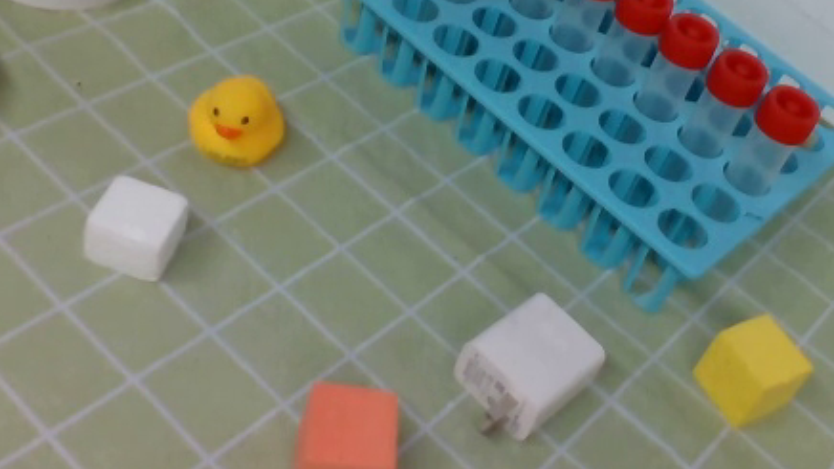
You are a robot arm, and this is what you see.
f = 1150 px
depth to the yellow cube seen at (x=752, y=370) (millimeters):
542
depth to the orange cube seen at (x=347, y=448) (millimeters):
452
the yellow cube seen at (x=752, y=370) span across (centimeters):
4.9
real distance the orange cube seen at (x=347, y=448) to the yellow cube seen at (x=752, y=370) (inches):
7.8
